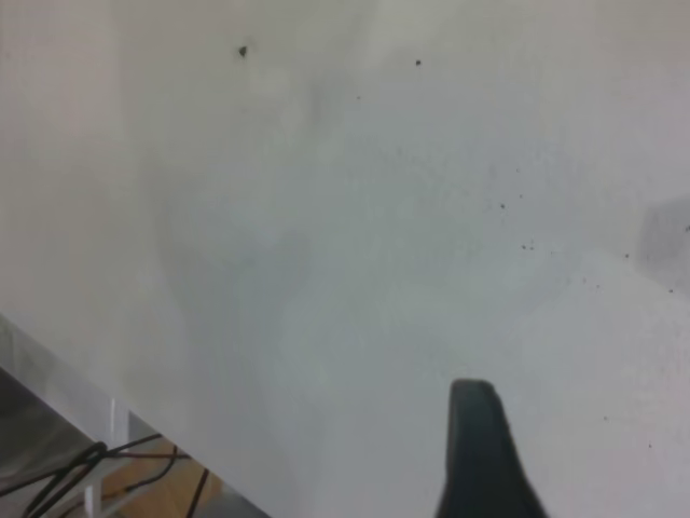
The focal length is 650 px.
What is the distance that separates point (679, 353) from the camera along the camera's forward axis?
211 mm

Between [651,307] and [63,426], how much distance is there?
75.1 centimetres

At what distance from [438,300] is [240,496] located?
193 millimetres

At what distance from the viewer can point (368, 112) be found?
25.2cm

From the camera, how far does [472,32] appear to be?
22.0 centimetres

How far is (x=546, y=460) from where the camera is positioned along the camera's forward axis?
250mm

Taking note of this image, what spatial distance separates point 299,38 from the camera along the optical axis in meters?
0.260

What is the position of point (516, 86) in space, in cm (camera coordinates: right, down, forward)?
(5.8, -5.8, 21.7)

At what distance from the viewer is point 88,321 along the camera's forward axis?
16.19 inches

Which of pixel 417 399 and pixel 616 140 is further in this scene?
pixel 417 399

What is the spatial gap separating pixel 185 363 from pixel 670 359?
24.6 centimetres

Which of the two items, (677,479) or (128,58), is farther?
(128,58)

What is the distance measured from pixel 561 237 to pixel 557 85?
5.0cm

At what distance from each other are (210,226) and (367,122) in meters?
0.106

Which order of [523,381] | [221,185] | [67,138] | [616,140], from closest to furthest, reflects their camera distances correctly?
[616,140] < [523,381] < [221,185] < [67,138]

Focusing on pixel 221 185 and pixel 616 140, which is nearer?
pixel 616 140

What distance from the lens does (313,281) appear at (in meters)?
0.293

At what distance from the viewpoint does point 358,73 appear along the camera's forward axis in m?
0.249

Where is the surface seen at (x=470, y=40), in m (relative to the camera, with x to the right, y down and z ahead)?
(0.044, -0.075, 0.221)

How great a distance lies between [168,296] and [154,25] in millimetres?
138

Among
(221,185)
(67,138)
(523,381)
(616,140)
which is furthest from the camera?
(67,138)

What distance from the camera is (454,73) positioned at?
22.7cm

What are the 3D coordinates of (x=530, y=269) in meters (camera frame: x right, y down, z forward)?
(0.068, 0.002, 0.232)
